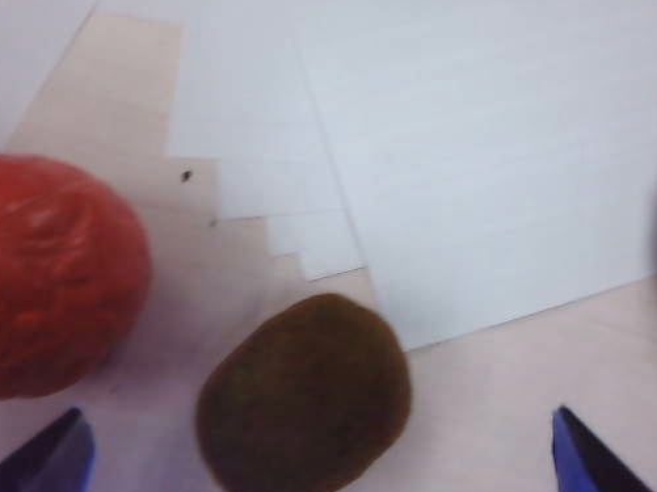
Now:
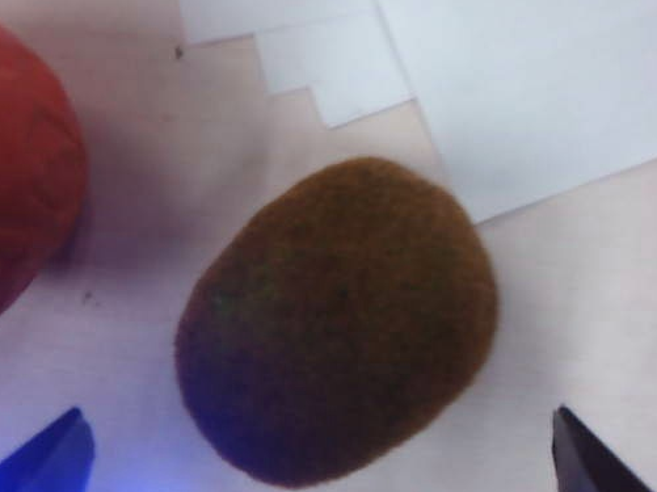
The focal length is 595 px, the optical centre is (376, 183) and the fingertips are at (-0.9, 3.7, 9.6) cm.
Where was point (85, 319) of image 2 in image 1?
[111, 408]
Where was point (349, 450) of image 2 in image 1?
[313, 477]
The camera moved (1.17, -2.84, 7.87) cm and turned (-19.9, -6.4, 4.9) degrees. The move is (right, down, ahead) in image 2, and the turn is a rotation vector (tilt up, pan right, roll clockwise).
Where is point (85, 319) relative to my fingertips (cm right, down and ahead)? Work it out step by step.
Same point in image 1: (111, 408)
Lens distortion: small
Without the rotation = (111, 408) rotated by (19.9, 6.4, -4.9) degrees = (212, 204)
Parallax in x = 212 - 85 = 127 px
Pixels from centre = 212 - 376 = -164 px
Depth = (focal length × move right - pixels from centre × move ahead) / parallax = (595 × 1.17 - (-164) × 7.87) / 127 = (696.15 - (-1290.68)) / 127 = 1986.83 / 127 = 15.6 cm
Right of the camera = (x - centre x) × depth / focal length = (85 - 376) × 15.6 / 595 = -7.6 cm
Down from the camera = (y - centre y) × depth / focal length = (319 - 183) × 15.6 / 595 = 3.6 cm
From the fingertips = (right, down, depth) - fingertips = (-7.6, 3.6, 15.6) - (-0.9, 3.7, 9.6) = (-6.7, -0.1, 6.0) cm
Would closing now pinch that exact spot? no
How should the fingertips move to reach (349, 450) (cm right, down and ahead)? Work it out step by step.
Same point in image 1: (313, 477)
Lens distortion: small
Without the rotation = (313, 477) rotated by (19.9, 6.4, -4.9) degrees = (398, 250)
Parallax in y = 250 - 450 = -200 px
Pixels from centre = 250 - 183 = 67 px
Depth = (focal length × move down - pixels from centre × move ahead) / parallax = (595 × (-2.84) - 67 × 7.87) / (-200) = (-1689.8 - 527.29) / (-200) = -2217.09 / (-200) = 11.1 cm
Right of the camera = (x - centre x) × depth / focal length = (349 - 376) × 11.1 / 595 = -0.5 cm
Down from the camera = (y - centre y) × depth / focal length = (450 - 183) × 11.1 / 595 = 5.0 cm
From the fingertips = (right, down, depth) - fingertips = (-0.5, 5.0, 11.1) - (-0.9, 3.7, 9.6) = (0.4, 1.3, 1.5) cm
Would closing now pinch that exact spot? no
